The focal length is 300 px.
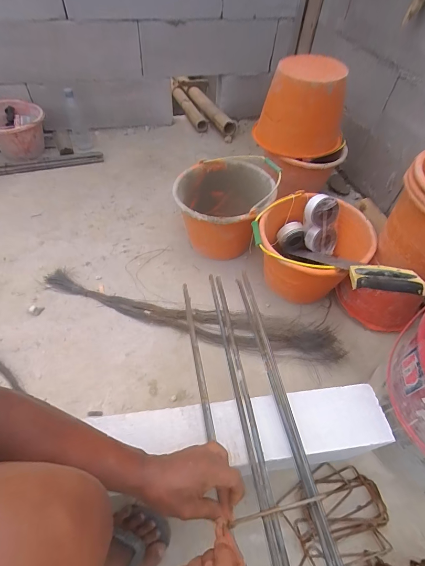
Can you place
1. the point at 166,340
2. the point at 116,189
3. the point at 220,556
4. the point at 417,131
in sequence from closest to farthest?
1. the point at 220,556
2. the point at 166,340
3. the point at 417,131
4. the point at 116,189

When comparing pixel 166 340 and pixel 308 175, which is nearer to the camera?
pixel 166 340

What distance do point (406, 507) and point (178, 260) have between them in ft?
2.87

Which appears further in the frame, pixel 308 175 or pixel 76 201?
pixel 76 201

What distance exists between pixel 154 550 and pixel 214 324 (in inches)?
20.02

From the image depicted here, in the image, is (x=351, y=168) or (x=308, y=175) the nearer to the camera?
(x=308, y=175)

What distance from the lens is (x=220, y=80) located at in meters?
1.62

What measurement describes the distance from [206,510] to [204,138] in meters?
1.62

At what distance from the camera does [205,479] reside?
371 mm

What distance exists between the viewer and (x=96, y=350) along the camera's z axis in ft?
2.72

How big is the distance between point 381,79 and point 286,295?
952 mm

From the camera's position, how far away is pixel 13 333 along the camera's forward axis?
2.866 ft

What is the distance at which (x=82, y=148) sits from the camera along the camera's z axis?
5.302ft

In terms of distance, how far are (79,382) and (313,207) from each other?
79.6 cm

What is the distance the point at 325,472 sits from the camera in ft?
2.23

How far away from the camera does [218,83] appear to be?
1.64m

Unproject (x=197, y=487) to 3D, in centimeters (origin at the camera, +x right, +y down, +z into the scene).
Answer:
(-1.9, 24.7, 36.8)

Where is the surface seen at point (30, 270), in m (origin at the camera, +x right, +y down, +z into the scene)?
(-0.613, -0.043, 1.028)

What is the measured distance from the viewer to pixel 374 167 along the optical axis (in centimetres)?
123.6

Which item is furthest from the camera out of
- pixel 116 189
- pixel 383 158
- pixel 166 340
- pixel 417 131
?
pixel 116 189

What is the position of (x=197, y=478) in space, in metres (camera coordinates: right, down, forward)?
(-0.018, 0.238, 0.371)

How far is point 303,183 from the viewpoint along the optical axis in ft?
3.64

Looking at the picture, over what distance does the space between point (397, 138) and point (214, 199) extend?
2.281 ft
